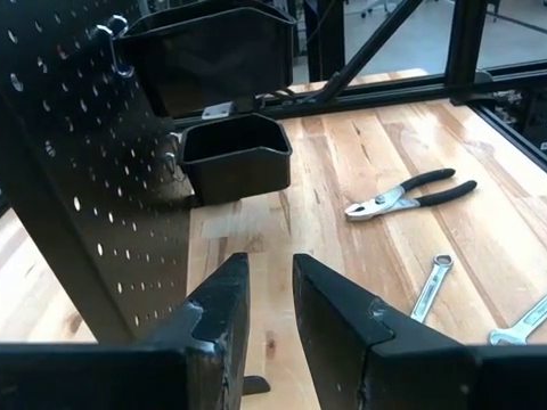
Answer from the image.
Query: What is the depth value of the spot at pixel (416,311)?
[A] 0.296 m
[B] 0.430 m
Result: A
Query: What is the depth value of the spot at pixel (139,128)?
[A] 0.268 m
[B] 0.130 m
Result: A
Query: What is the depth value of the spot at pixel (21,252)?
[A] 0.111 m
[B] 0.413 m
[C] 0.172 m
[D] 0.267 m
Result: B
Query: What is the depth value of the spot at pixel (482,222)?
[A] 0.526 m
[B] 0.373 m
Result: B
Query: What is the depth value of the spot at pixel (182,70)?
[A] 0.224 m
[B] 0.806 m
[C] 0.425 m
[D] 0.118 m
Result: A
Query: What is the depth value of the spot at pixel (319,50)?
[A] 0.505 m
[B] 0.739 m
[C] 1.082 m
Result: C
